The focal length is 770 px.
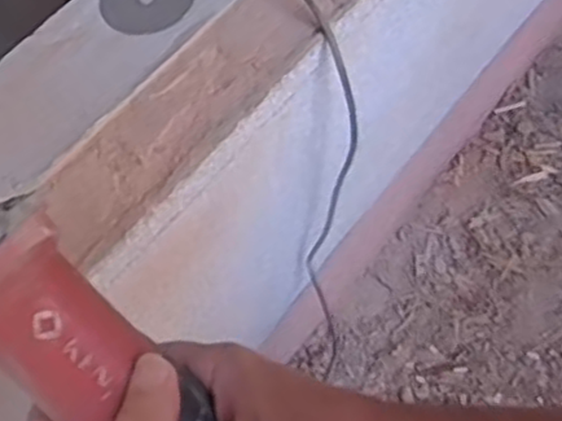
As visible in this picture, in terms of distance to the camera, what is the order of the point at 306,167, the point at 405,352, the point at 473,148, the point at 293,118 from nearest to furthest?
1. the point at 293,118
2. the point at 306,167
3. the point at 405,352
4. the point at 473,148

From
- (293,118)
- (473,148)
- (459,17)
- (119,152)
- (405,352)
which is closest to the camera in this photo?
(119,152)

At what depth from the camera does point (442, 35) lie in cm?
105.7

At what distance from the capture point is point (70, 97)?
673 millimetres

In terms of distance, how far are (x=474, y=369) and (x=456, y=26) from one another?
0.765 m

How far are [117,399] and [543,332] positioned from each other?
4.624ft

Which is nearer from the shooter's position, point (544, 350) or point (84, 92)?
point (84, 92)

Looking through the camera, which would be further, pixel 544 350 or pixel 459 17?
pixel 544 350

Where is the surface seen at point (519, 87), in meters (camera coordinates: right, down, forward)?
(0.575, -0.297, 1.881)

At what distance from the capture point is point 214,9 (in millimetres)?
721

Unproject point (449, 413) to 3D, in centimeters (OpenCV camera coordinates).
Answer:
(8.7, 10.5, 41.1)

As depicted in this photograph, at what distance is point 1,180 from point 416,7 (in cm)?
51.4

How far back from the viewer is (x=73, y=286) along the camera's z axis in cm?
35.7

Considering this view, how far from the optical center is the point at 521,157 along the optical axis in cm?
179.1

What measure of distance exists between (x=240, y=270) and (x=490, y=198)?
966 mm

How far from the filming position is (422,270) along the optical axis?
1.674 m

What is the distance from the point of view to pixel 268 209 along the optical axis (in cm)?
89.1

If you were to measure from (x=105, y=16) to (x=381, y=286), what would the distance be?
1.060 m

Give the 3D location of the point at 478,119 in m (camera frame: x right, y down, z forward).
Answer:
(0.460, -0.212, 1.820)

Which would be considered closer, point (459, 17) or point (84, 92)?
point (84, 92)

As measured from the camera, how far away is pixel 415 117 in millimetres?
1215

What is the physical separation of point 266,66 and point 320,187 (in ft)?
0.990

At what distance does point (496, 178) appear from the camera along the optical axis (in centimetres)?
177.5
